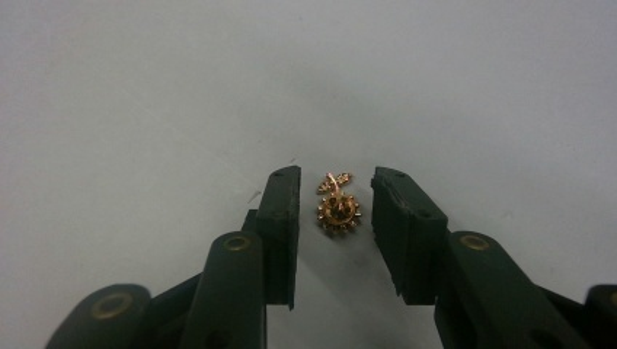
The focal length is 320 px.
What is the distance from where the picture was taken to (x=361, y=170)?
117 mm

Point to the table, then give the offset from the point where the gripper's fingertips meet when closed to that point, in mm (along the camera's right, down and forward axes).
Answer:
(146, 109), offset (-73, -32, 13)

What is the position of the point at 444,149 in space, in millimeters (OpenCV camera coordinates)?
(52, -10, 120)

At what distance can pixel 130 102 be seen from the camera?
127mm

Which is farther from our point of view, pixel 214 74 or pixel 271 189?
pixel 214 74

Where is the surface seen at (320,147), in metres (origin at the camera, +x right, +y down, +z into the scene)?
(0.005, -0.010, 0.120)

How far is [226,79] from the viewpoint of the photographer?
0.129m

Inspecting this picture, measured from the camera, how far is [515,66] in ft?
0.431

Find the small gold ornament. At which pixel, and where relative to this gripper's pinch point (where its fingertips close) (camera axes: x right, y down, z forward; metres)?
(336, 208), offset (0.001, 0.005, -0.004)

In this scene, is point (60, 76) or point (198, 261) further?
point (60, 76)

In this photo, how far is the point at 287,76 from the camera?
0.130 meters

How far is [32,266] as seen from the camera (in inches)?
4.20

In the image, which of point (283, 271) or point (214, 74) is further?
point (214, 74)

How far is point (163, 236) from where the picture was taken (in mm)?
110

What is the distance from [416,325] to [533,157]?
0.076 metres

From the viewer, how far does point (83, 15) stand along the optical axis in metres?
0.141

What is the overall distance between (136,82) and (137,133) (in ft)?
0.077

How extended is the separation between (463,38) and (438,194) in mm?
72

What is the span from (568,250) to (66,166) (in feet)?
0.602
